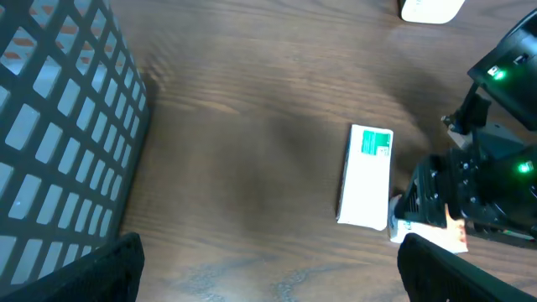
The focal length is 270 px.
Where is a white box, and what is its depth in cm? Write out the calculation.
Location: (367, 176)
Opposite edges: (361, 226), (371, 126)
Apparent size = √((371 − 361)² + (226 − 126)²) = 100 px
Real size ≈ 12.2 cm
Depth = focal length × real size ÷ apparent size = 270 × 12.2 ÷ 100 = 32.9 cm
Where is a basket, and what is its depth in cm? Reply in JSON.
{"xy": [59, 126], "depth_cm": 18.5}
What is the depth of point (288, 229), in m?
0.32
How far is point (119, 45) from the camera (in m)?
0.26
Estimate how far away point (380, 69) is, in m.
0.41
